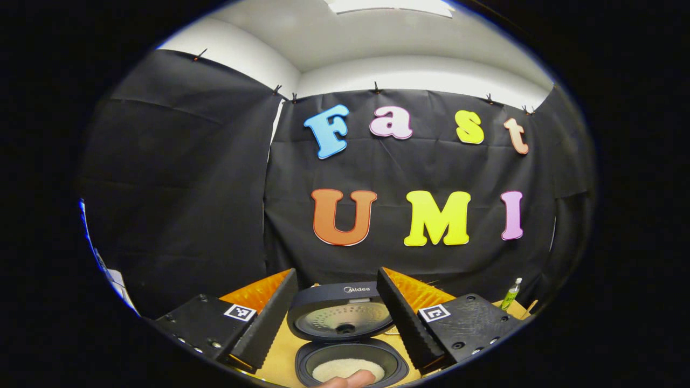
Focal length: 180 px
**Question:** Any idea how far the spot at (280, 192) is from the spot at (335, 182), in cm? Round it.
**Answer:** They're about 29 cm apart.

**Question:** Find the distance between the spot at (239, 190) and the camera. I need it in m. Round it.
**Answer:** The camera is 0.74 m from the spot at (239, 190).

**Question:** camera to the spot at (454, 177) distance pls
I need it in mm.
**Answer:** Around 718 mm.

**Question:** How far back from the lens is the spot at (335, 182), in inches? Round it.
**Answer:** Close to 32 in.

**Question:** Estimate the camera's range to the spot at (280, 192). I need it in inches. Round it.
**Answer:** Somewhere near 34 in.

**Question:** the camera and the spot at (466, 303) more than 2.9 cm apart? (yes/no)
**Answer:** yes

